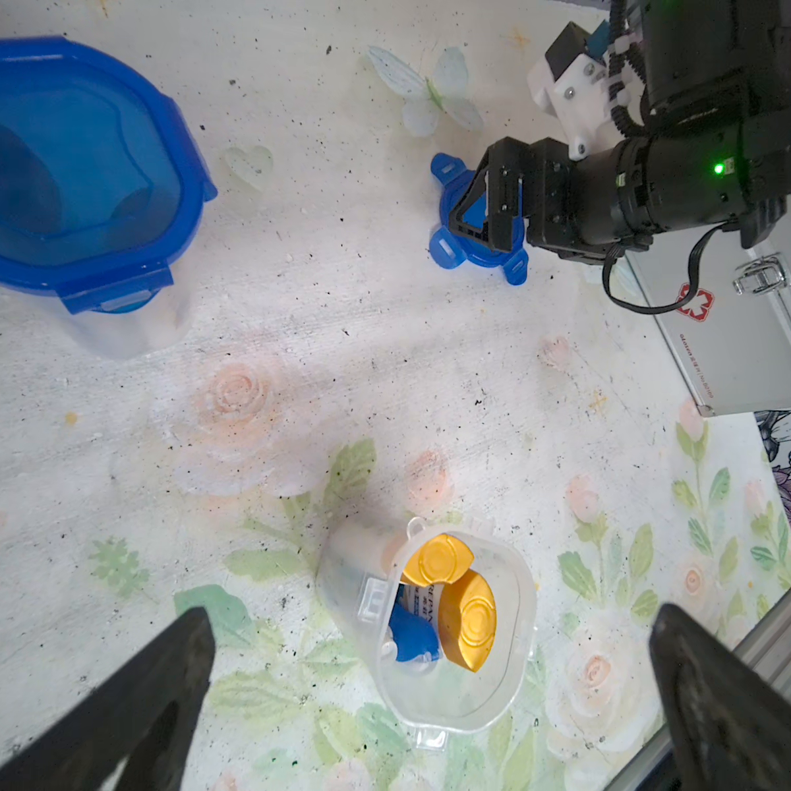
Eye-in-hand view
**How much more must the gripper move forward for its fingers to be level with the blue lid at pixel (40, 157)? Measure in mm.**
about 101 millimeters

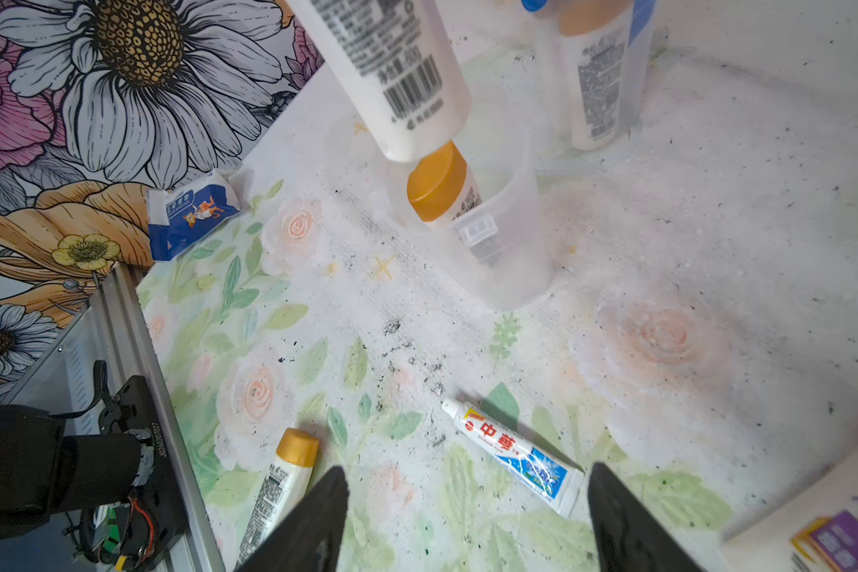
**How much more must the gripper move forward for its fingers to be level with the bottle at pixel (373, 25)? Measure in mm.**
about 50 millimeters

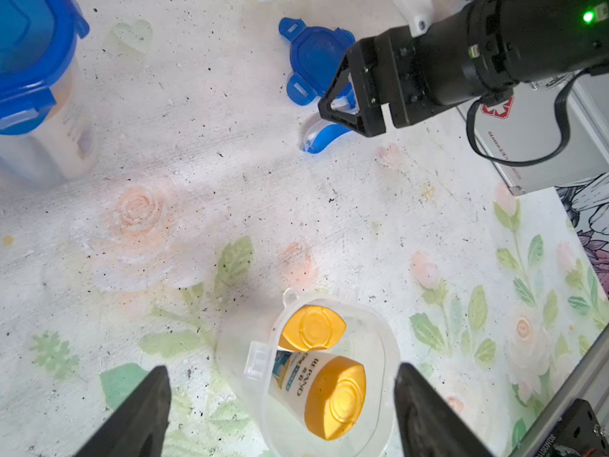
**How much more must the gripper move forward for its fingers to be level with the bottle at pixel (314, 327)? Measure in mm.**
about 68 millimeters

